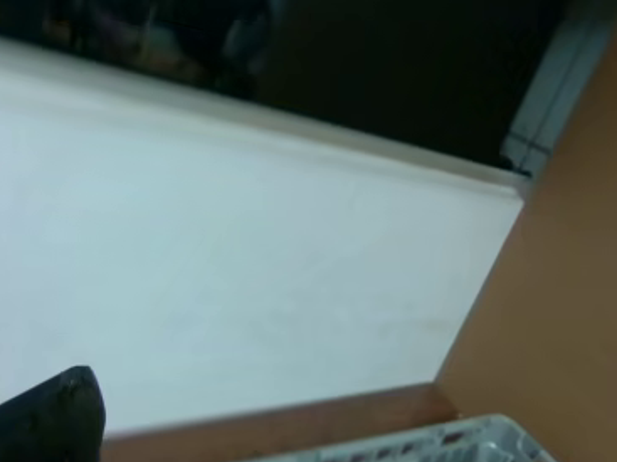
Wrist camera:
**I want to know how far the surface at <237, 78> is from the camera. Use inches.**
around 25.5 inches

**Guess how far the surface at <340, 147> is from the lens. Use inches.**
around 23.2 inches

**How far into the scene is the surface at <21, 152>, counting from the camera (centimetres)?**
around 42.9 centimetres

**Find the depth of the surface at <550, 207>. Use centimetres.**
around 78.0 centimetres

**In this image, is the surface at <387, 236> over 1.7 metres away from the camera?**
no

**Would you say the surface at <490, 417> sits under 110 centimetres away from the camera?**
yes

